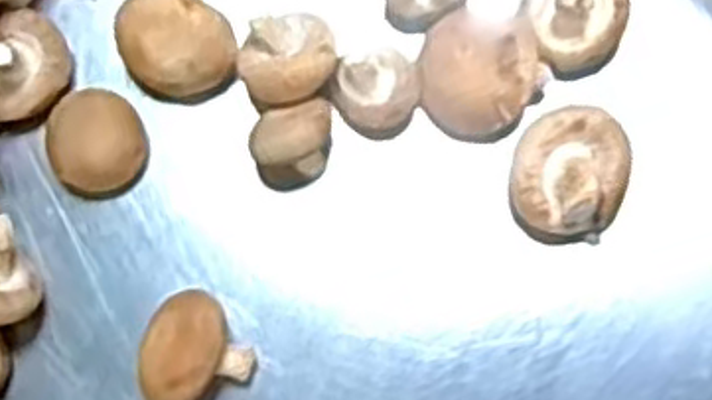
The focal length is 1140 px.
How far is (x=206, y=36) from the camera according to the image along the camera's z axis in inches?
20.00

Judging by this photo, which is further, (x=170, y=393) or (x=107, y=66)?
(x=107, y=66)

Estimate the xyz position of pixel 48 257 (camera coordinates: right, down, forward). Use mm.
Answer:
(-141, 26, 528)

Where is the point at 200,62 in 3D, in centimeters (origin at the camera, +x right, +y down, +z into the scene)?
(-7.0, -6.2, 51.0)

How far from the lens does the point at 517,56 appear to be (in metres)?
0.499

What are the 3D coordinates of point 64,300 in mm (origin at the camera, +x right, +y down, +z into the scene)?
(-133, 46, 524)

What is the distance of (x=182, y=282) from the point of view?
52.0 centimetres

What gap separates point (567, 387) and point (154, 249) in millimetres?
194

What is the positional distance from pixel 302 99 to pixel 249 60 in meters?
0.035

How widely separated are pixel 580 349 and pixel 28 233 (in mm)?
257

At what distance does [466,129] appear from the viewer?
0.509m

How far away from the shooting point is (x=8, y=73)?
515 mm

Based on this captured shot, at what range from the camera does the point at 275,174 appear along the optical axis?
526 millimetres

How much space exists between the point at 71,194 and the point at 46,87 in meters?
0.050

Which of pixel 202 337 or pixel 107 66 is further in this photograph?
pixel 107 66

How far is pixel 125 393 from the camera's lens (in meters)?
0.514

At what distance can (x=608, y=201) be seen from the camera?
19.23 inches

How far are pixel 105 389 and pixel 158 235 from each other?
72 millimetres

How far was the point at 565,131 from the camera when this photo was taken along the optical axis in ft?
1.624

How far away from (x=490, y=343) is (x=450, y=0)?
15.7cm
